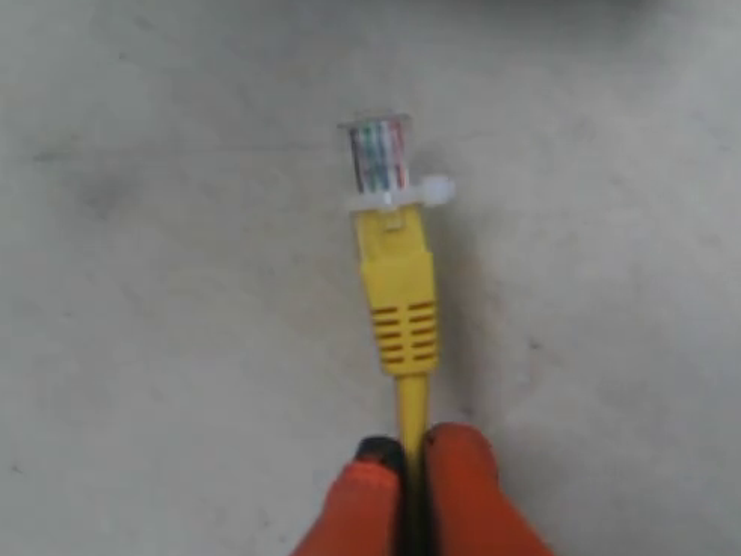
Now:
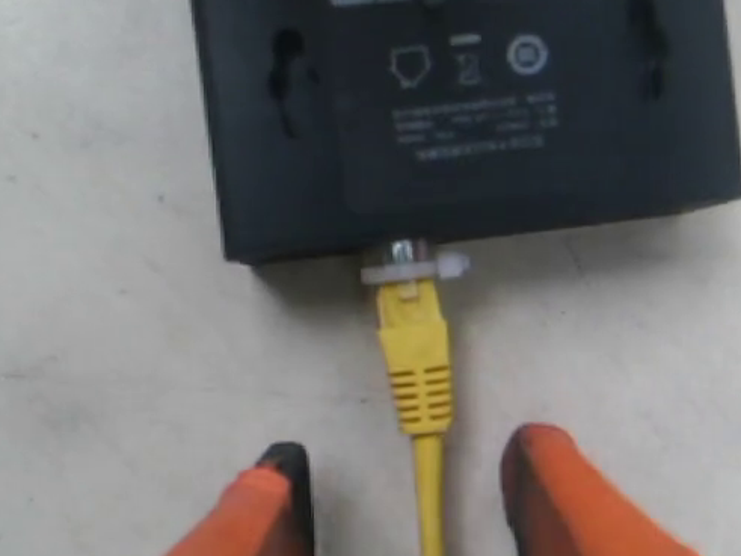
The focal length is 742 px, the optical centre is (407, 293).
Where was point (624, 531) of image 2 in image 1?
on the gripper
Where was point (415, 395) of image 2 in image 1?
moved
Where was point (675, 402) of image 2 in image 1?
[719, 85]
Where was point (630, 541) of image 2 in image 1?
on the gripper
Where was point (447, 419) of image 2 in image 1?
moved
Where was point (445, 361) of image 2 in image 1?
moved
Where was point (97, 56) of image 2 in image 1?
out of view
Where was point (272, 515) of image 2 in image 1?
on the gripper
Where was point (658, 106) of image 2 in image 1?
out of view
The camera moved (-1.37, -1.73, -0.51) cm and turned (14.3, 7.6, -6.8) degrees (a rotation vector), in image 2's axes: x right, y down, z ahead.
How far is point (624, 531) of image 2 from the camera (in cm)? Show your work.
Match in image 1: it moves with the camera, so can't triangulate
Depth ≈ 8.5 cm
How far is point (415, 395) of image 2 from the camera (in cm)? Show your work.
Match in image 1: it moved, so can't triangulate
Depth ≈ 12.5 cm
